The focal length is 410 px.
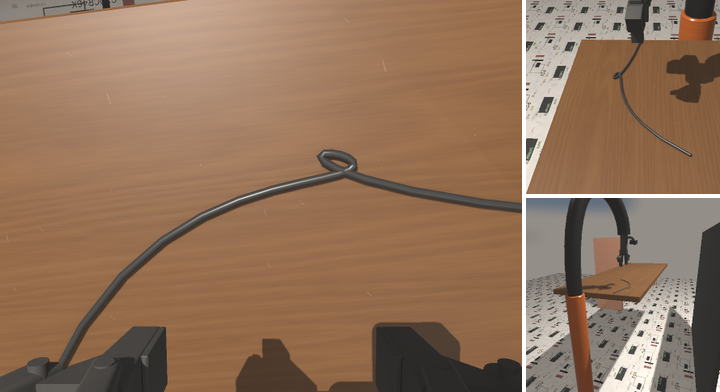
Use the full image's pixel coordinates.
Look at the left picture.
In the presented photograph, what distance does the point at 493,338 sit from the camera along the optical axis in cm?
24.4

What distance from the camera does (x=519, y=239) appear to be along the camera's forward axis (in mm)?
236

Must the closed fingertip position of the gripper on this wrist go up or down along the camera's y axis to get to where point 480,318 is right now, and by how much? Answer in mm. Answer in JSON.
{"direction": "down", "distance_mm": 25}

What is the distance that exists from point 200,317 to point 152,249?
51 mm

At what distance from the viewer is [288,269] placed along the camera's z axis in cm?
24.3

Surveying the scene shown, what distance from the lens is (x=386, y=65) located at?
226mm

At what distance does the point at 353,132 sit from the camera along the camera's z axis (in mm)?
232

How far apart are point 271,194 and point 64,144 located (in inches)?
4.84

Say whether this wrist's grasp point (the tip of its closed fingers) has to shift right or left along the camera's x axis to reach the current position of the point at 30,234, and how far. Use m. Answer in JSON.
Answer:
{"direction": "left", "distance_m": 0.141}

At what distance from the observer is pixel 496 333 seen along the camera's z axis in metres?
0.244

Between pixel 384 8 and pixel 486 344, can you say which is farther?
pixel 486 344

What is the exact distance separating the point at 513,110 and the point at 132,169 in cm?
21.6

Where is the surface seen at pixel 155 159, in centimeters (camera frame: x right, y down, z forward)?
(-6.1, -2.1, 23.7)

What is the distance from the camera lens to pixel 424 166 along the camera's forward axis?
0.233m

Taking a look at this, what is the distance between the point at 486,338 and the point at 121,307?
0.219 meters

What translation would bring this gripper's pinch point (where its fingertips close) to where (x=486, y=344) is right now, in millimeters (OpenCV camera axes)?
(131, 42, 124)

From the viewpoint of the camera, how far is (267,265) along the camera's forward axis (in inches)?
9.57

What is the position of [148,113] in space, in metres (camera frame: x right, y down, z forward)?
(-0.064, -0.047, 0.234)

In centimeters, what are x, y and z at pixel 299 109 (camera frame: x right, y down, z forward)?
(2.1, -4.9, 23.1)

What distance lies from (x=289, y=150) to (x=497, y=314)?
156 mm

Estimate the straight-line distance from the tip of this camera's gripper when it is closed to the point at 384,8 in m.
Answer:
0.190

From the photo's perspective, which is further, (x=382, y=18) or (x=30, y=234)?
(x=30, y=234)

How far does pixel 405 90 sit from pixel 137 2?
39.26 inches

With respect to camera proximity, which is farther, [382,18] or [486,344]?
[486,344]

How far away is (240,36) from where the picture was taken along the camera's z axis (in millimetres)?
227
